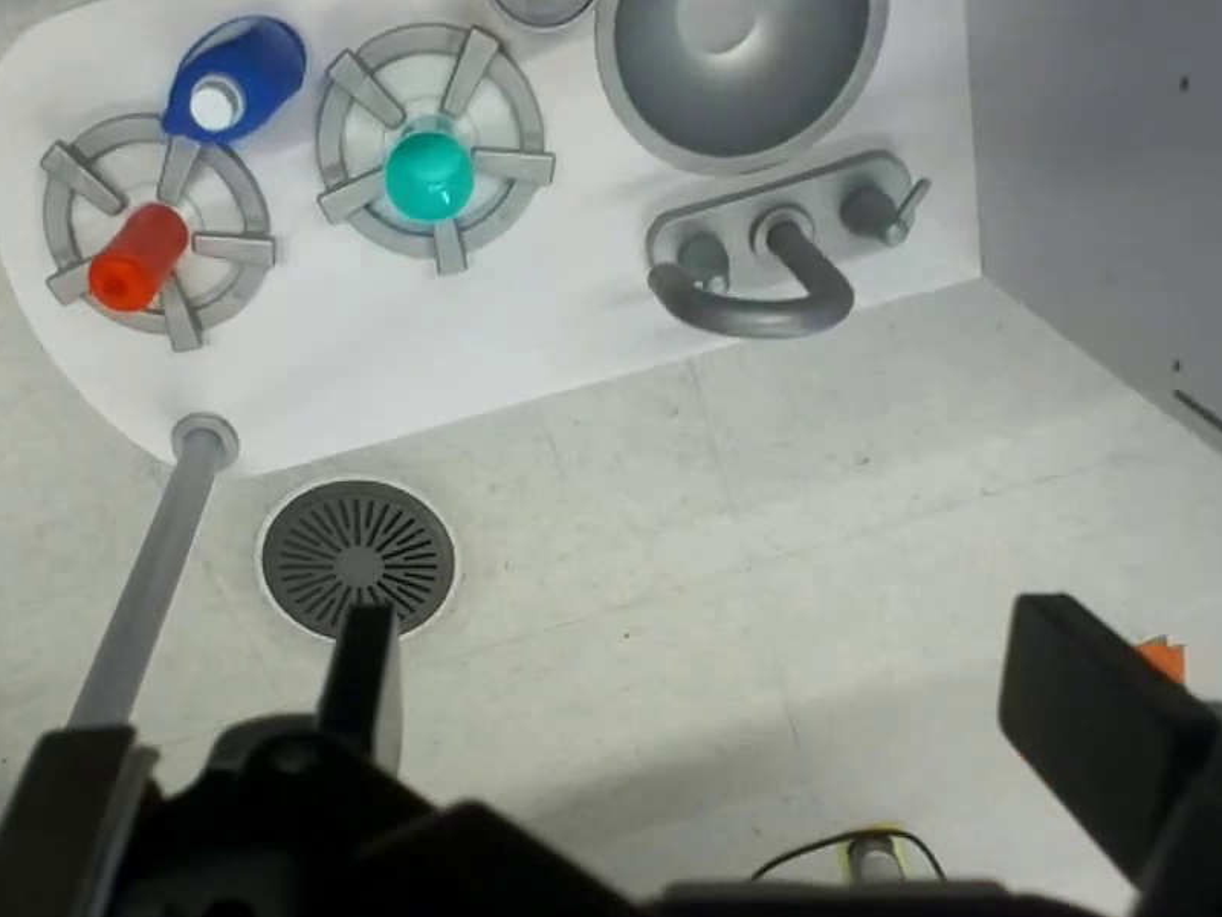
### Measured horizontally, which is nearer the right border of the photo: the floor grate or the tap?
the tap

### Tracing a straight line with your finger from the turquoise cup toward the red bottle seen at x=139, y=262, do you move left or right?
left

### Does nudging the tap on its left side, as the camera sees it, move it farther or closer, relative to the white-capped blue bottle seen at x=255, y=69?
farther

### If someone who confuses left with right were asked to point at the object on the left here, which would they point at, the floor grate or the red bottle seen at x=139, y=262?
the floor grate

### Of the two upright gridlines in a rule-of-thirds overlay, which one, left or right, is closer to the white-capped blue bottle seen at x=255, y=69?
left

